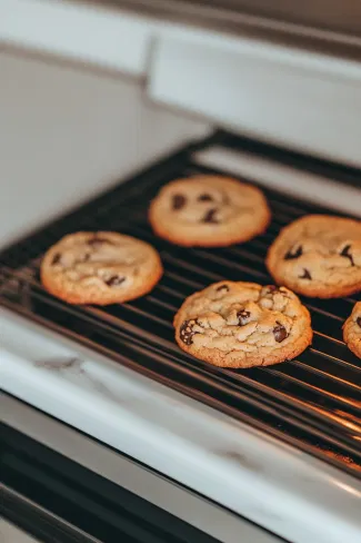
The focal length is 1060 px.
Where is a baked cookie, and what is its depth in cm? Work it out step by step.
Pixel: (243, 325)
Edge pixels: (173, 323), (310, 325)
Size in pixels = sqrt((310 - 173)**2 + (325 - 323)**2) = 137 px
True size ~ 7.9 cm
Distance = focal length * true size / size in pixels = 1060 * 7.9 / 137 = 61.1 cm
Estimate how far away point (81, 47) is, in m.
0.652
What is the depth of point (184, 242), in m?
0.713
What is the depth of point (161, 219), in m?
0.728
